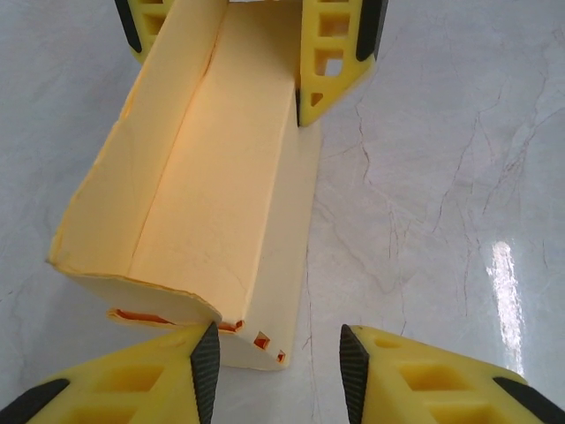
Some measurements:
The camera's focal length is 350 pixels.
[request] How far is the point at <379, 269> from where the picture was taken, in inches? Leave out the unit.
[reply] 7.8
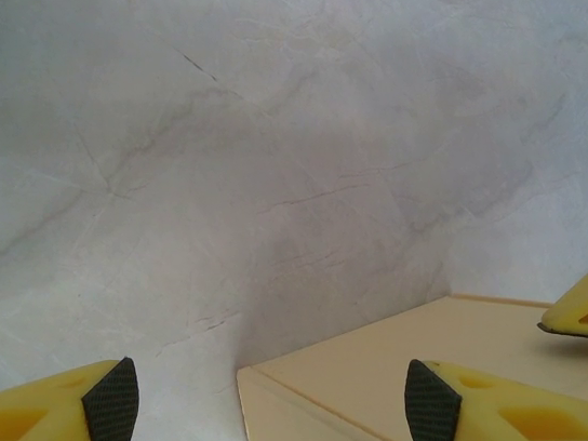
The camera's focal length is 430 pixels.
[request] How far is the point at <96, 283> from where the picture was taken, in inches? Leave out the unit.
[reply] 6.1
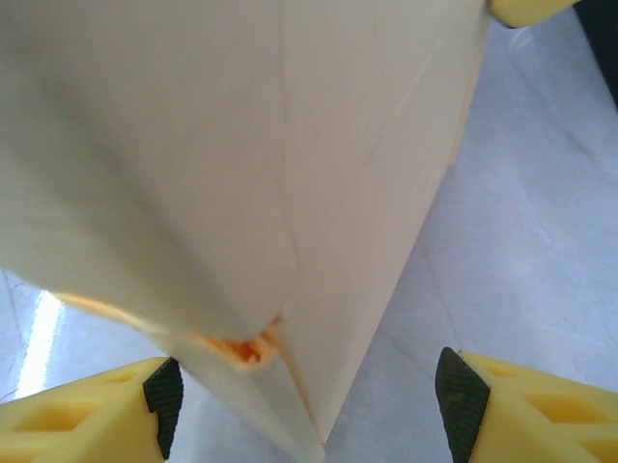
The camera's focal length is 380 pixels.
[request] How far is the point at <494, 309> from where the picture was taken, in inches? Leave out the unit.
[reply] 7.5
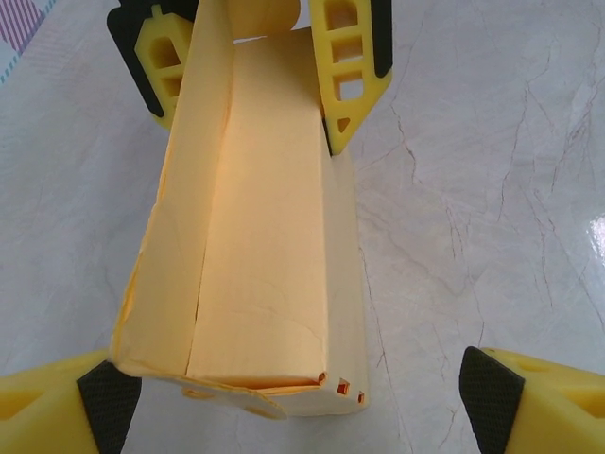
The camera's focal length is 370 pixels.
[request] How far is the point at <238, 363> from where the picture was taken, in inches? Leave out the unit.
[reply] 3.9
